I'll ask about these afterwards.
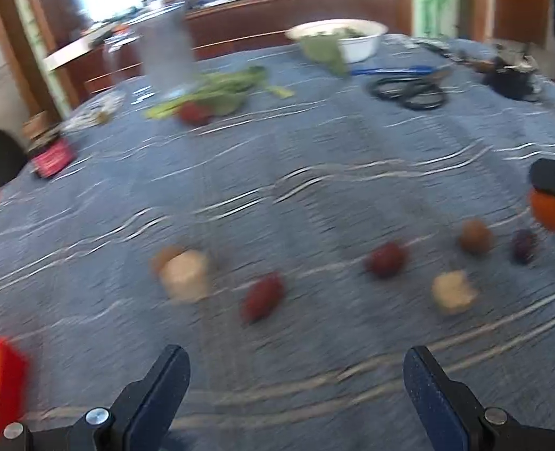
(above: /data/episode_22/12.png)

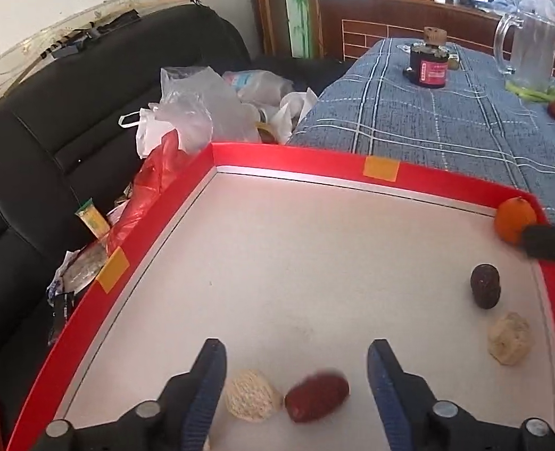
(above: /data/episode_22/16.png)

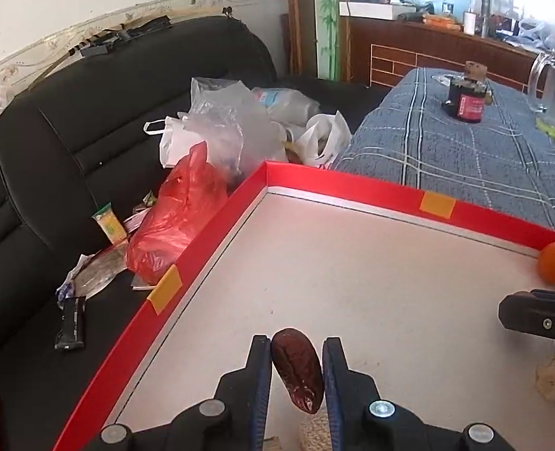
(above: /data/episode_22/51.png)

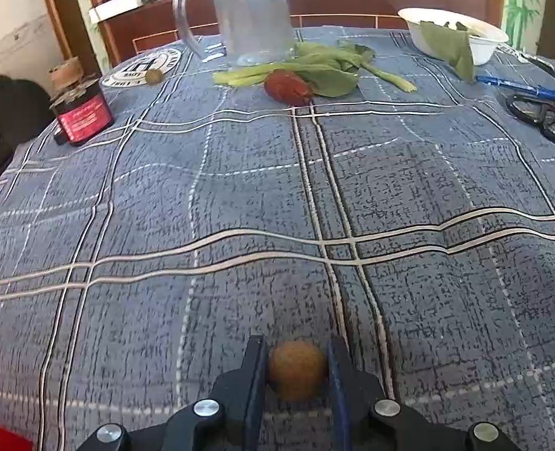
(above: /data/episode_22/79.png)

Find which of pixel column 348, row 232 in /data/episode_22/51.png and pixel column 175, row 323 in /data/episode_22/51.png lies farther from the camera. Pixel column 348, row 232 in /data/episode_22/51.png sits farther back.
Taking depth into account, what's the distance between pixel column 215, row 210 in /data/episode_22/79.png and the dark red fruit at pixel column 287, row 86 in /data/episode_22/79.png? My estimate is 5.6 inches.
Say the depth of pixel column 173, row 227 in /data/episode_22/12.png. Somewhere near 9.8 inches.
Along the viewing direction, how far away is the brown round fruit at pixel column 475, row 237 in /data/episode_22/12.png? Its depth is about 7.0 inches.
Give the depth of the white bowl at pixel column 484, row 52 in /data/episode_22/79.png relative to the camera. Maybe 12.2 inches.
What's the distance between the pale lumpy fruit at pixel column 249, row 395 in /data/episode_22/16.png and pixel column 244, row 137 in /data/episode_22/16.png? I get 26.9 inches.
